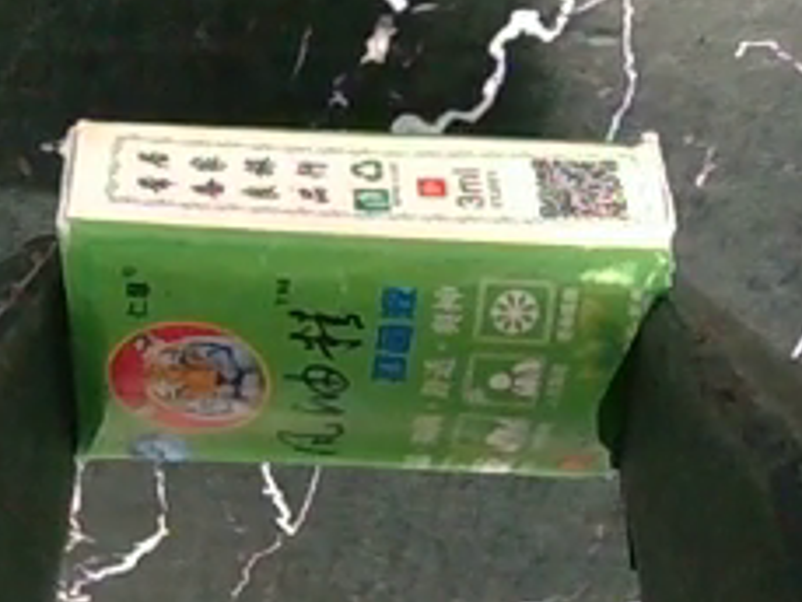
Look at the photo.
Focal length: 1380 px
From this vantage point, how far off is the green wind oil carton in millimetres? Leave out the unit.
129
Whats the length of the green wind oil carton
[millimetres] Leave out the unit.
54
